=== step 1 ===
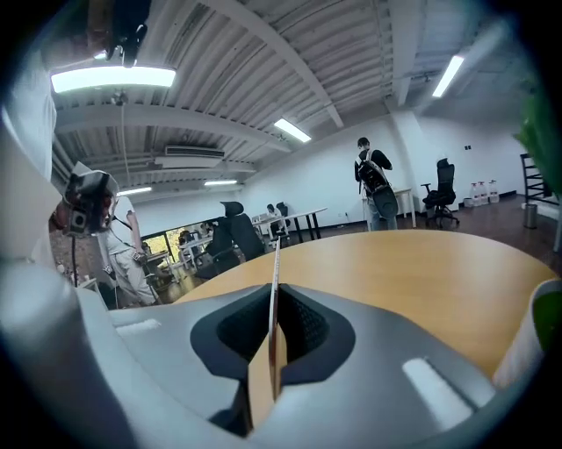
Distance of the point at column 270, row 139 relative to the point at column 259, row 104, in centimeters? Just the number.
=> 126
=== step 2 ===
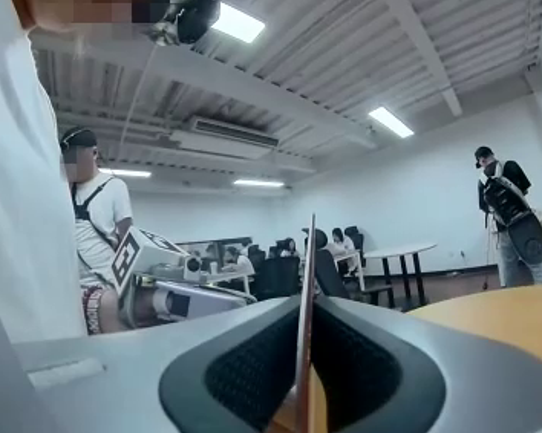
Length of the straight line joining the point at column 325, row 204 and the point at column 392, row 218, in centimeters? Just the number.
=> 173
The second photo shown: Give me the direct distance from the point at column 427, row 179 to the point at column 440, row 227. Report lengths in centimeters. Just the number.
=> 93
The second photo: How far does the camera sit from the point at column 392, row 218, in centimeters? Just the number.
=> 424
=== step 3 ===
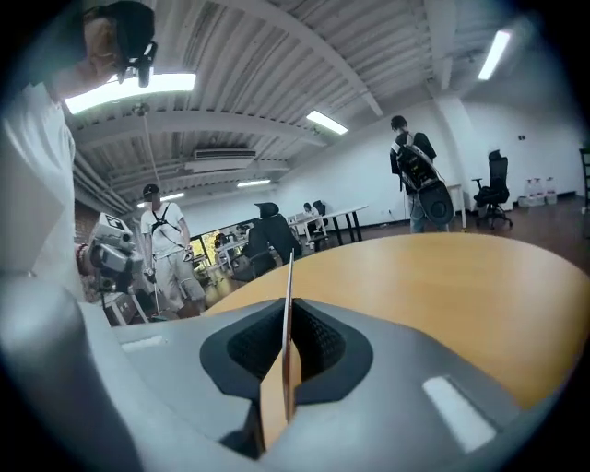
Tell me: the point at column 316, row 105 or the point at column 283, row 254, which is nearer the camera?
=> point at column 283, row 254
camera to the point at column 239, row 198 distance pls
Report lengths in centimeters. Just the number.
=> 506
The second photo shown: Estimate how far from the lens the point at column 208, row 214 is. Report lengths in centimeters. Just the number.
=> 556
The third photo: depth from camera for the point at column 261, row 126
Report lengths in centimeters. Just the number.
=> 241
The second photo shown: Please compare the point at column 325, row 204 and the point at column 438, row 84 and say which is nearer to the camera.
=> point at column 438, row 84
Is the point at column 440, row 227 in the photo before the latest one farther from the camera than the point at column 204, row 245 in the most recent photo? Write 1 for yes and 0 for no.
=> 0
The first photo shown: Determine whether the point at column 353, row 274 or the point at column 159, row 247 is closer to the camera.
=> point at column 353, row 274
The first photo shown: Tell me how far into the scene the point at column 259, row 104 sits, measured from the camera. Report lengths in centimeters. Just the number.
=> 217
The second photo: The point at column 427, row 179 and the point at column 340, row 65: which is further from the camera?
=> point at column 427, row 179
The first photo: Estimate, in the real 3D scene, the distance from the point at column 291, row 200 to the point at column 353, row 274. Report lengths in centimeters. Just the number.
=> 443
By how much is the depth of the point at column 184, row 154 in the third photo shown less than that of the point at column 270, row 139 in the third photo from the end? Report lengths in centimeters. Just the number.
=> 93
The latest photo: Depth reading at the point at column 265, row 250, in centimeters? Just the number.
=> 192
